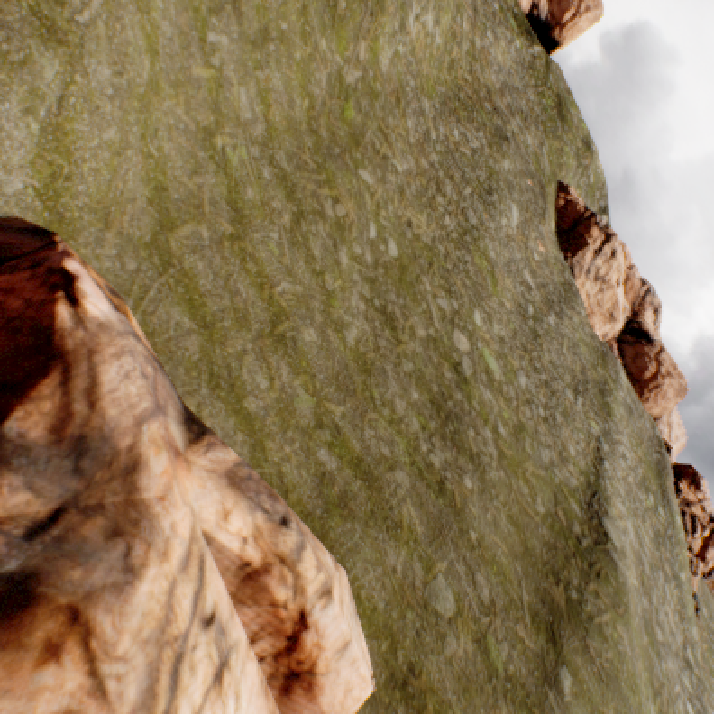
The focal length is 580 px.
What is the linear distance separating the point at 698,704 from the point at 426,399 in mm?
27178

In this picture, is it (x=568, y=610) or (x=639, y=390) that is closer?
(x=568, y=610)

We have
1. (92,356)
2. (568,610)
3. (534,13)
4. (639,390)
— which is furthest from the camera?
(534,13)

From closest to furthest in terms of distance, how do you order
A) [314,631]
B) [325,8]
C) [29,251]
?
[29,251] < [314,631] < [325,8]

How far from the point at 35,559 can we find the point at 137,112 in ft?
34.8

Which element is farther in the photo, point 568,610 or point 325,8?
point 325,8

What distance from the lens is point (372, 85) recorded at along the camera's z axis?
2815cm

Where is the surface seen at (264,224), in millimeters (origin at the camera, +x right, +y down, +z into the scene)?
(-2868, -4321, 18930)

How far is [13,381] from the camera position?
27.1 feet

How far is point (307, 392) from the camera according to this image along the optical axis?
1775 cm

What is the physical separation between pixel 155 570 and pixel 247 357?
8.26 metres

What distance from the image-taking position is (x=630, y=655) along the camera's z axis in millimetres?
23945

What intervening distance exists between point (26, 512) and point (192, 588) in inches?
103

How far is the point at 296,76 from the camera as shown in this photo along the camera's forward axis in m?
22.4

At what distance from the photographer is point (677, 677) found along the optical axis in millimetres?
31089

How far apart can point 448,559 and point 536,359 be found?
1945 cm

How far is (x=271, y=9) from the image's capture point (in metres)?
20.9

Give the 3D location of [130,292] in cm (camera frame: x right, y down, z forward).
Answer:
(-495, -149, 1368)

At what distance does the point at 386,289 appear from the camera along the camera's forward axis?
2446cm

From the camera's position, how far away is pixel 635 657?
81.0 feet

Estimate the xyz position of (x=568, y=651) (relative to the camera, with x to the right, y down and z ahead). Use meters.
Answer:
(7.94, 10.86, 21.15)

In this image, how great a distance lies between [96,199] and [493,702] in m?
16.8
